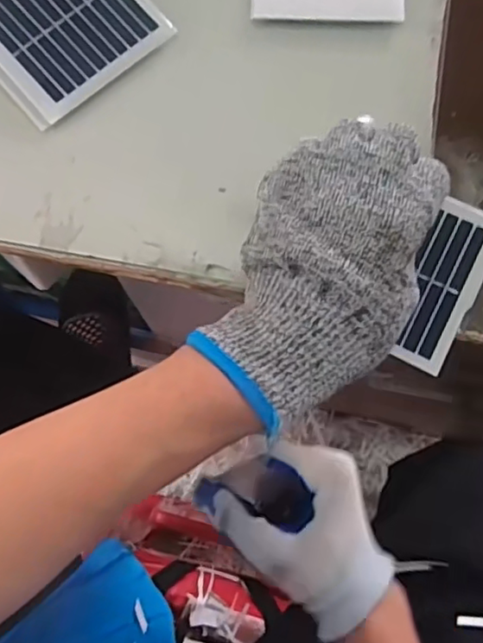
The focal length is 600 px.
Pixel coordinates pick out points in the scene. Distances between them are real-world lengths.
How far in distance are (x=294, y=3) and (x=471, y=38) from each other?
0.838 metres

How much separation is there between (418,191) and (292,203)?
0.055 meters

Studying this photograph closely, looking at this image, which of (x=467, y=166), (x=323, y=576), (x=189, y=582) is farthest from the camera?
(x=467, y=166)

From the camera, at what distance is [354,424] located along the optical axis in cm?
100.8

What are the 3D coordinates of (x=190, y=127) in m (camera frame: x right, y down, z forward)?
(-0.031, -0.118, 0.355)

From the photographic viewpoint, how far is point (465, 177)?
1139 millimetres

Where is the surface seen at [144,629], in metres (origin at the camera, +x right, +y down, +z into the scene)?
(-0.062, 0.198, 0.394)

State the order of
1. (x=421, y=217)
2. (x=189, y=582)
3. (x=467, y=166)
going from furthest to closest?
(x=467, y=166) > (x=189, y=582) > (x=421, y=217)

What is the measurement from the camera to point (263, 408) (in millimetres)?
254

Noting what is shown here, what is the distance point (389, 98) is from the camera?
346 mm

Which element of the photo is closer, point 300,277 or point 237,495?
point 300,277

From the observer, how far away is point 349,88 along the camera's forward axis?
0.352 m

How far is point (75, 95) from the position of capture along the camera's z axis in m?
0.340

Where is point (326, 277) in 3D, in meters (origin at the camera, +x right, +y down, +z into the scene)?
(0.035, -0.019, 0.250)

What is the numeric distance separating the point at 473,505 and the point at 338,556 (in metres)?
0.212

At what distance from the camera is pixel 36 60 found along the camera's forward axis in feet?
1.114

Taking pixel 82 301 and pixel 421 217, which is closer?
pixel 421 217

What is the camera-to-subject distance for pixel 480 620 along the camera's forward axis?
1.431ft

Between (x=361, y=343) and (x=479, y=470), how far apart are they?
11.82 inches

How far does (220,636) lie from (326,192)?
40.8cm

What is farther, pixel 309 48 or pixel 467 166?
pixel 467 166

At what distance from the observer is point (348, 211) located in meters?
0.254

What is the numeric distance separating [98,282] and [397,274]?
1.738 feet
